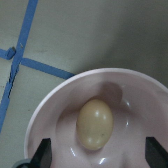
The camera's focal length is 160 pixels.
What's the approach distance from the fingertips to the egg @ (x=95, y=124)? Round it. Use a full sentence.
Ignoring sideways offset, the egg @ (x=95, y=124) is ahead of the fingertips along the tool axis by 1cm.
